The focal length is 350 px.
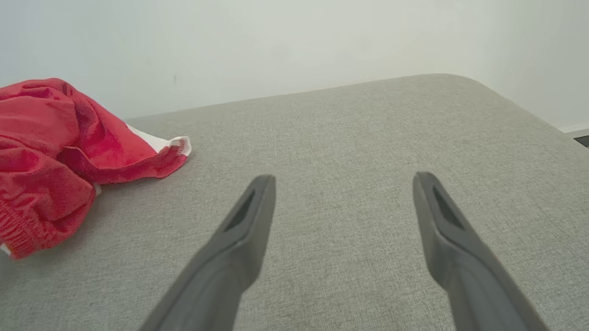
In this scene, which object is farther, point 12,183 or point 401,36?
point 401,36

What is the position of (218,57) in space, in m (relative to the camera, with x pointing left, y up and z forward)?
(0.134, 0.195, 0.657)

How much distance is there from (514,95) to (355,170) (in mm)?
627

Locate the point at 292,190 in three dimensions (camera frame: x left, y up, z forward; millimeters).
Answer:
(1, -22, 299)

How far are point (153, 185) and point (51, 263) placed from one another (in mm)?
93

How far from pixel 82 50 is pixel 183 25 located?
173 millimetres

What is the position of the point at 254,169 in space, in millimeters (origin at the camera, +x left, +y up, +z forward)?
(37, -3, 333)

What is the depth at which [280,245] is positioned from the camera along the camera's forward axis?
252mm

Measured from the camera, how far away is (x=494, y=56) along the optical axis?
2.208 feet

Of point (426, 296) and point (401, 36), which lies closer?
point (426, 296)

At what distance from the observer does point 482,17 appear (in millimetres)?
635

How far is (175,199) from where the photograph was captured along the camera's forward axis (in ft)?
1.022

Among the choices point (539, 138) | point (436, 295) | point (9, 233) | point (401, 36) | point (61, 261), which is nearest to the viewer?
point (436, 295)

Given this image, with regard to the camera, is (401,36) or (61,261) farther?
(401,36)

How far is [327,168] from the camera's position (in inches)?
12.51

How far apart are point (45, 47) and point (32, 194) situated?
49.6 cm

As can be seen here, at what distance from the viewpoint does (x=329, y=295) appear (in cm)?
21.4

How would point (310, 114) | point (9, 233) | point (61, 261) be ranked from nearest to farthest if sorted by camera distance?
1. point (9, 233)
2. point (61, 261)
3. point (310, 114)

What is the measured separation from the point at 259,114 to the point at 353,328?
0.312 m

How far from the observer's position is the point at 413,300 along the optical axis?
0.200m

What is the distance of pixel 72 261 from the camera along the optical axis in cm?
27.0

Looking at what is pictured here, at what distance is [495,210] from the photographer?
241mm

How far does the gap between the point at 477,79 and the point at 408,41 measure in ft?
0.610
